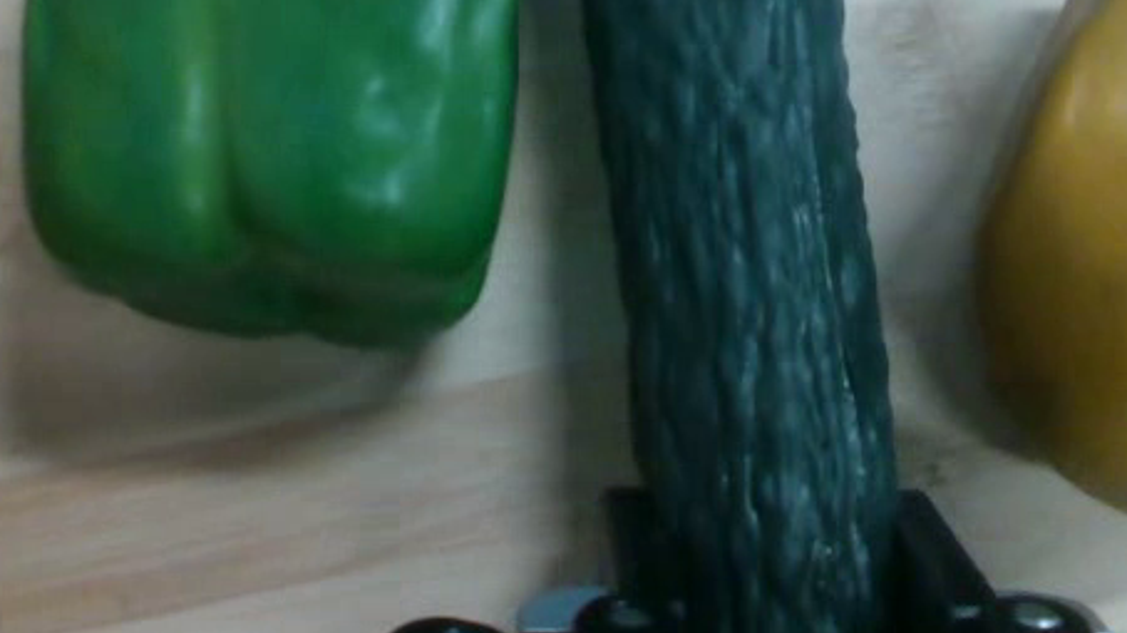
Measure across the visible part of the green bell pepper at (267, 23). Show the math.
Real size ≈ 5.9 cm
Opposite edges: (22, 17), (516, 31)
Size in the image = √((516 − 22)² + (31 − 17)²) = 494 px
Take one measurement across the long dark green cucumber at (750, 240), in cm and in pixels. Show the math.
Real size ≈ 2.9 cm
Opposite edges: (619, 256), (868, 227)
Size in the image = √((868 − 619)² + (256 − 227)²) = 251 px
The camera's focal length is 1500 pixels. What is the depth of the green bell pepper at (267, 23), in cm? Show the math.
Distance = focal length × real size ÷ size in the image = 1500 × 5.9 ÷ 494 = 17.9 cm
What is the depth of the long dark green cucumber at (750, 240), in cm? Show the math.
Distance = focal length × real size ÷ size in the image = 1500 × 2.9 ÷ 251 = 17.3 cm
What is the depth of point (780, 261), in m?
0.165
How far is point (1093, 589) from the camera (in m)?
0.213
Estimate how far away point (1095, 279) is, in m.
0.178
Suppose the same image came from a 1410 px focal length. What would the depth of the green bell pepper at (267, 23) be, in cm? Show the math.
Distance = focal length × real size ÷ size in the image = 1410 × 5.9 ÷ 494 = 16.8 cm
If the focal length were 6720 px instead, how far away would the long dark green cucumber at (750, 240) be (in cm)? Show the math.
Distance = focal length × real size ÷ size in the image = 6720 × 2.9 ÷ 251 = 77.6 cm
